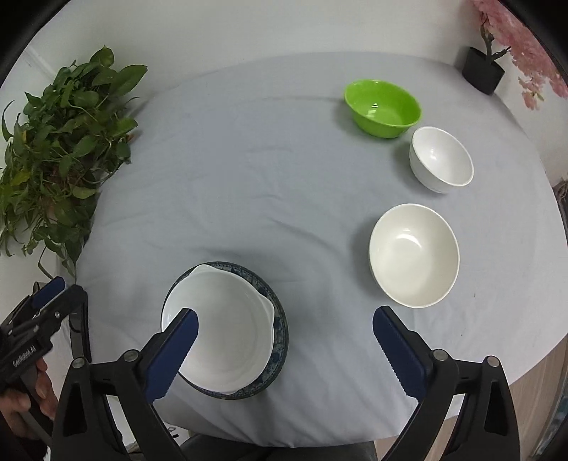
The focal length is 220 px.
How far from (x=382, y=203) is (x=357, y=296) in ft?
0.351

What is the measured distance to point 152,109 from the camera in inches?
15.89

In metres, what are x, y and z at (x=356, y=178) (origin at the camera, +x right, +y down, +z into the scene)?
(0.084, -0.079, 0.240)

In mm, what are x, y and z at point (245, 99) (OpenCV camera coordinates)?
(-70, -258, 320)

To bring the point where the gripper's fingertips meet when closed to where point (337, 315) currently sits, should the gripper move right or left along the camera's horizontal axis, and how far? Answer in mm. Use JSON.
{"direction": "right", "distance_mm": 52}

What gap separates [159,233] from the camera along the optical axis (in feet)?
0.925

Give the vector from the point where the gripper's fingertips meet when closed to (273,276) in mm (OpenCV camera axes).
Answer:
(-14, -4, 103)

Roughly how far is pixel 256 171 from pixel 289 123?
92 mm

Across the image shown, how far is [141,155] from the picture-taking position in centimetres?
35.0

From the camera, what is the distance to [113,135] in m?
0.328

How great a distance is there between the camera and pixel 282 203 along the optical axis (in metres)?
0.252

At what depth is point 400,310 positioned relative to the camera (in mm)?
196

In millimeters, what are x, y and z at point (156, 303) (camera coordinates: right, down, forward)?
(-177, 79, 256)

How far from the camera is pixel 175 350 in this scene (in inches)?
2.77

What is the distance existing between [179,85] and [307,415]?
28.03 inches

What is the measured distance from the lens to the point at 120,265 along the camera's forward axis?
28.9 centimetres

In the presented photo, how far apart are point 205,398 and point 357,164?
13.65 inches

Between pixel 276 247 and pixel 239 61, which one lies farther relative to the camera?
pixel 239 61

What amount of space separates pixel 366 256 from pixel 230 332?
6.54 inches

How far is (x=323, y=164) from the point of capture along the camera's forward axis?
0.254 metres

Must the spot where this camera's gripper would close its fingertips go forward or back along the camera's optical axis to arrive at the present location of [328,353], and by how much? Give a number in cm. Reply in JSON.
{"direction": "forward", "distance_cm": 7.1}

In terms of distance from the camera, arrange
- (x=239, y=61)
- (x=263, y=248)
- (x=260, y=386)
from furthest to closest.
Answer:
(x=239, y=61) → (x=263, y=248) → (x=260, y=386)

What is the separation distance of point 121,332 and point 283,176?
13.63 inches

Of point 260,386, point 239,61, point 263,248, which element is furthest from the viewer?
point 239,61

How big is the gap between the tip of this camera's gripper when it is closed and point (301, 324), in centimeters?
9.7

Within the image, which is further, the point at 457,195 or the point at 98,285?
the point at 98,285
